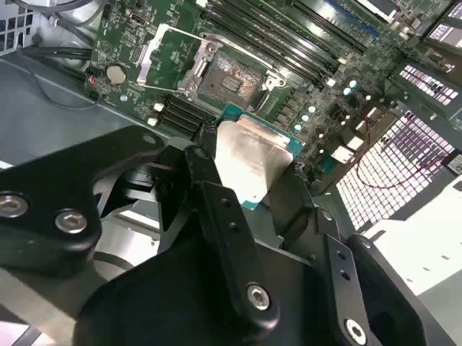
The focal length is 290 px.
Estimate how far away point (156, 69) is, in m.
0.306
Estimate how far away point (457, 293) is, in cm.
51.2
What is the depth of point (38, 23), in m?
0.296
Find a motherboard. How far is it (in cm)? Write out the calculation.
Location: (304, 65)
Edge pixels: (85, 86), (386, 86)
Span in pixels = 386 - 85 = 301 px
Actual span ~ 33.1 cm
Distance from the camera = focal length * actual span / span in pixels = 290 * 33.1 / 301 = 31.9 cm
